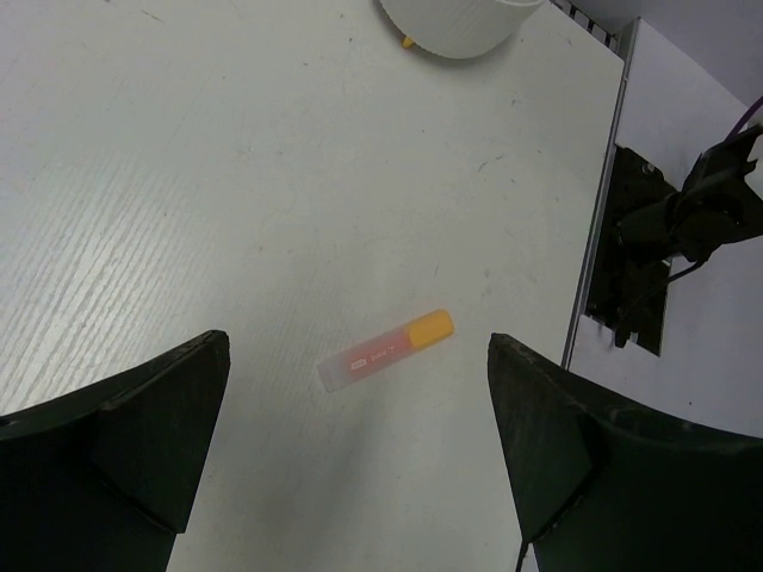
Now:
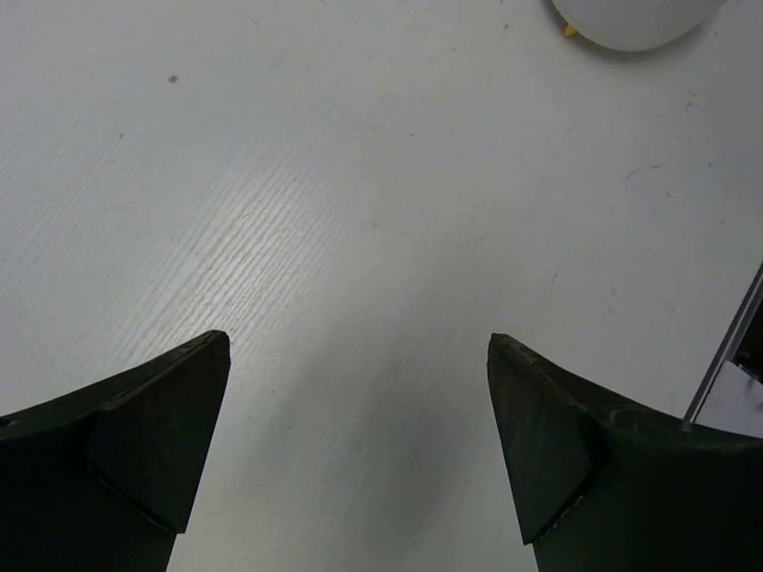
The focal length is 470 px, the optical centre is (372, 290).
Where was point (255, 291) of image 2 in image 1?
[143, 341]
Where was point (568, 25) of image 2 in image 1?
[406, 37]
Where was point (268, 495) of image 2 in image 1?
[202, 555]
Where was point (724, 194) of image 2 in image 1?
[553, 175]
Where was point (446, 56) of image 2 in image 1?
[299, 72]
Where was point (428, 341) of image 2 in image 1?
[335, 353]
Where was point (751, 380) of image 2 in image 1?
[600, 326]
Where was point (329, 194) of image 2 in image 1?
[206, 224]
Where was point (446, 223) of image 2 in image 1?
[330, 235]
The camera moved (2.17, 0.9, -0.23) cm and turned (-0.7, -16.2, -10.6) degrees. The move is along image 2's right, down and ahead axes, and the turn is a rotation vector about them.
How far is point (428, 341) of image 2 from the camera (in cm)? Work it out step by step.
Match in image 1: (335, 353)
Lens distortion: small
With the camera's turn undone = (335, 353) rotated by (0.7, 16.2, 10.6) degrees = (458, 352)
Parallax in x = 458 − 428 = 30 px
Pixels from centre = 458 − 372 = 86 px
Depth = (focal length × move right − pixels from centre × move ahead) ÷ parallax = (470 × 2.17 − 86 × (-0.23)) ÷ 30 = (1019.9 − (-19.78)) ÷ 30 = 1039.68 ÷ 30 = 34.7 cm
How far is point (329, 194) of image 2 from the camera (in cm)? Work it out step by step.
Match in image 1: (206, 224)
Lens distortion: small
With the camera's turn undone = (206, 224) rotated by (0.7, 16.2, 10.6) degrees = (359, 206)
Parallax in x = 359 − 329 = 30 px
Pixels from centre = 359 − 372 = -13 px
Depth = (focal length × move right − pixels from centre × move ahead) ÷ parallax = (470 × 2.17 − (-13) × (-0.23)) ÷ 30 = (1019.9 − 2.99) ÷ 30 = 1016.91 ÷ 30 = 33.9 cm
